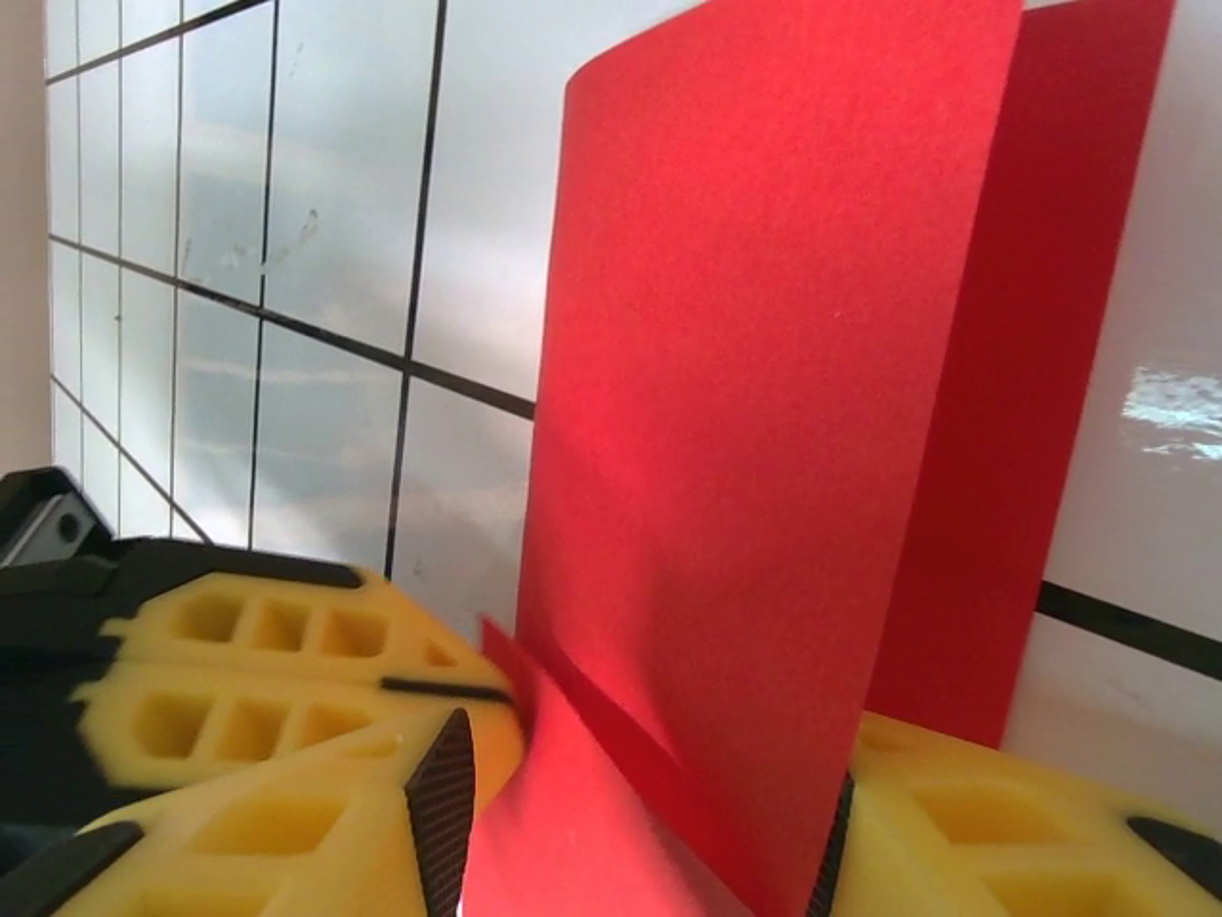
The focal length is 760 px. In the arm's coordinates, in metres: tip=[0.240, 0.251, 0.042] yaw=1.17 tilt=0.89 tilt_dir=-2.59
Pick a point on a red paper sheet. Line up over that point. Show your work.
Red paper sheet: at (1079, 94)
Going straight down, the gripper lands at: (661, 732)
Error right in the picture ≈ 0.043 m
Error up in the picture ≈ 0.075 m
Picture right, in the arm's axes = (cos(yaw), sin(yaw)) = (cos(1.17), sin(1.17)) = (0.390, 0.921)
Picture up, in the arm's axes = (-sin(yaw), cos(yaw)) = (-0.921, 0.390)
Move = error right * picture right + error up * picture up = 0.043 * (0.390, 0.921) + 0.075 * (-0.921, 0.390) = (-0.052, 0.069) m
New position = tip + move = (0.240, 0.251) + (-0.052, 0.069) = (0.188, 0.320) m
Length of the move = sqrt((-0.052)^2 + 0.069^2) = 0.086 m
Lined up before moving (within 0.02 m)? 0.086 >= 0.02, so no
